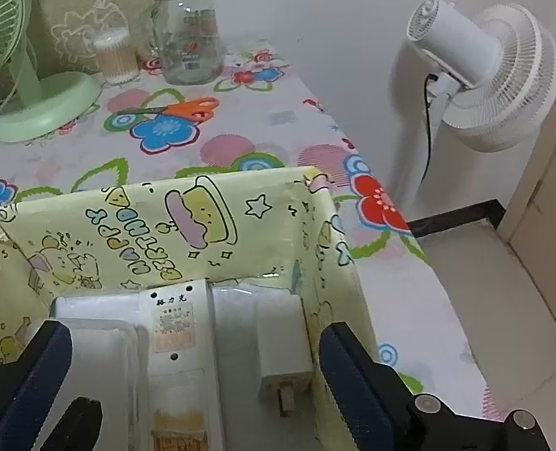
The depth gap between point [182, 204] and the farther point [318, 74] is 19 inches.
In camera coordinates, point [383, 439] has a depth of 3 inches.
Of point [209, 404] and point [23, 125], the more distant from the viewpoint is point [23, 125].
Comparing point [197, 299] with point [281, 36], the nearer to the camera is point [197, 299].
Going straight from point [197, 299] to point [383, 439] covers 6 inches.
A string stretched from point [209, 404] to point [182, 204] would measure 4 inches.
